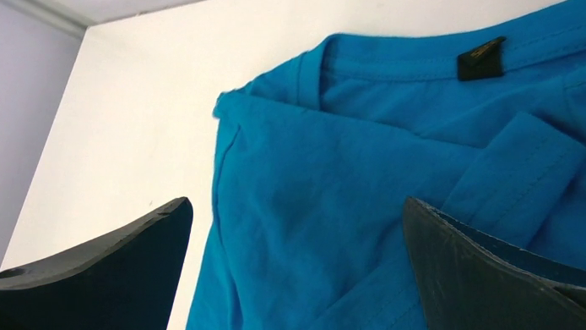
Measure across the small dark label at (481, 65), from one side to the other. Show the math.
Real span ≈ 1.4 cm
Edges: (479, 46), (483, 78)
Span in the image = √((483 - 479)² + (78 - 46)²) = 32 px
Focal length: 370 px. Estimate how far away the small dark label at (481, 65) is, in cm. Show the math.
Distance = focal length · real span / span in the image = 370 · 1.4 / 32 = 16.2 cm
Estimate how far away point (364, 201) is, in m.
0.169
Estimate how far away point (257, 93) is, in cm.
23.1
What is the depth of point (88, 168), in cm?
39.9
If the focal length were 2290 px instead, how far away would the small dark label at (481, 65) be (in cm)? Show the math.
Distance = focal length · real span / span in the image = 2290 · 1.4 / 32 = 100.2 cm
